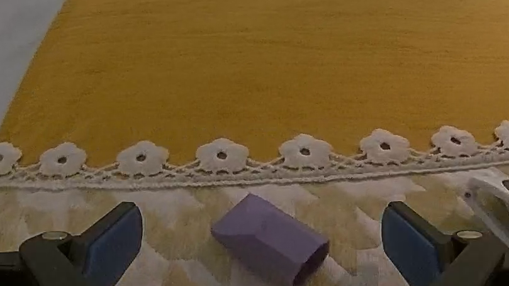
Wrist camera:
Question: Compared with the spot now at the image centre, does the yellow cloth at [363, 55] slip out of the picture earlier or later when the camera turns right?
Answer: later

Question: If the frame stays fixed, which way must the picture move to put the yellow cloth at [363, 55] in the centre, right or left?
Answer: left

